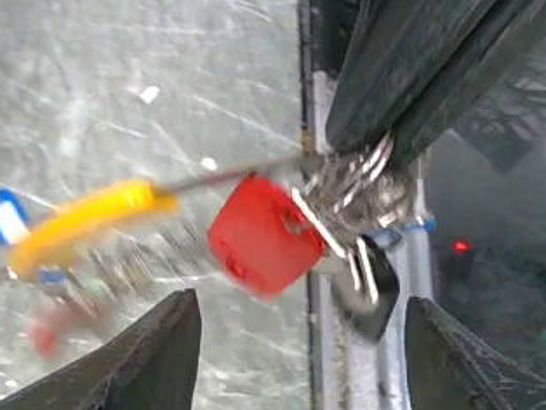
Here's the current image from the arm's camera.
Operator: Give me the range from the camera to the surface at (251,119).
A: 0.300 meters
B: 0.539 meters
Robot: B: 0.539 meters
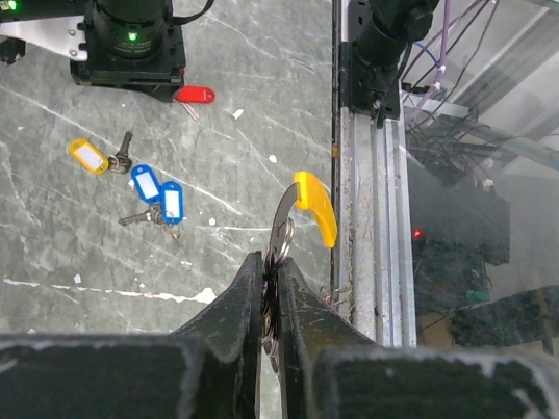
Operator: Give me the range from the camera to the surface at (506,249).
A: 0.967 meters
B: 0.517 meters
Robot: B: 0.517 meters
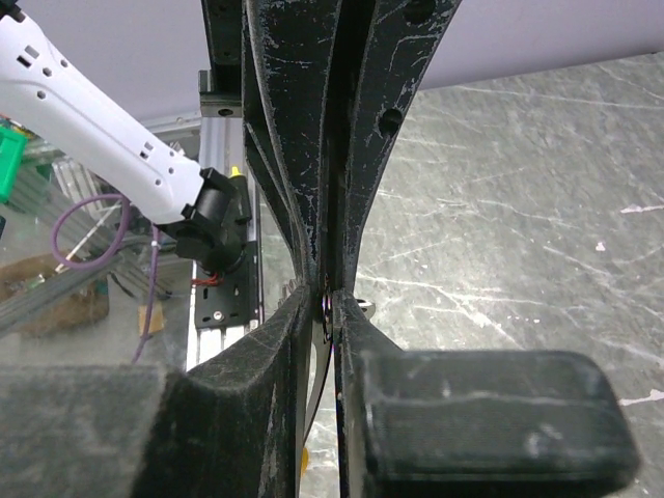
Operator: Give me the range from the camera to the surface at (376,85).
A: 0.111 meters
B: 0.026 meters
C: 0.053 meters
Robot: A: 0.111 meters
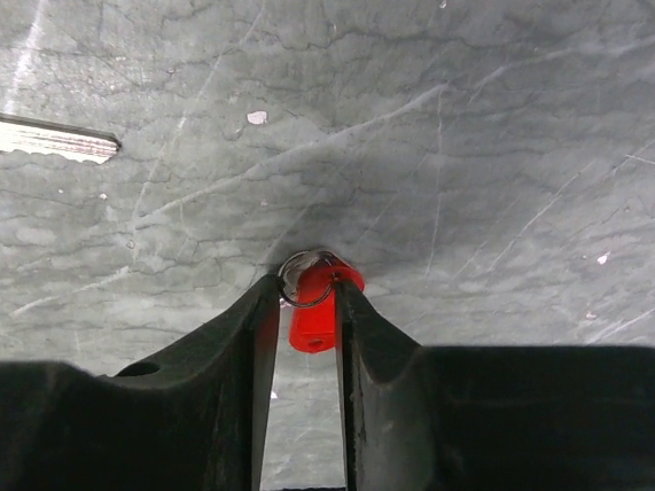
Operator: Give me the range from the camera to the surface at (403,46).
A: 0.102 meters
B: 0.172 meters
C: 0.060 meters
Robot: A: 0.102 meters
